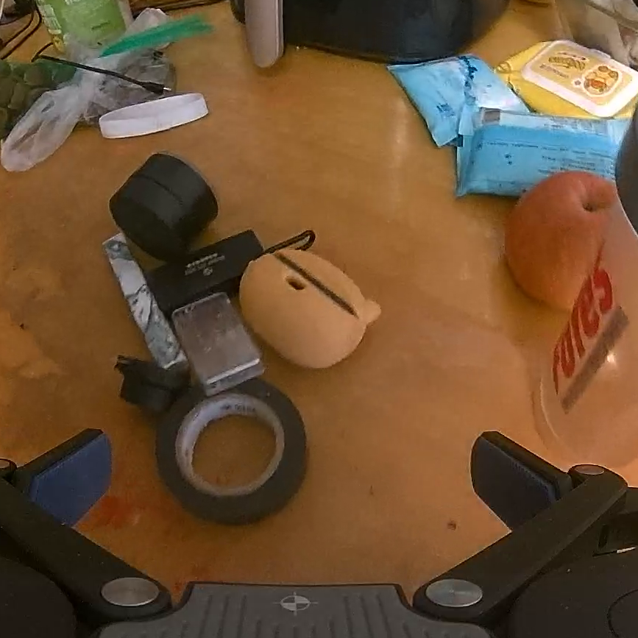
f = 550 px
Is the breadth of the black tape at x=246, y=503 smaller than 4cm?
nope

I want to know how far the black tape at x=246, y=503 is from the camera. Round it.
around 24cm

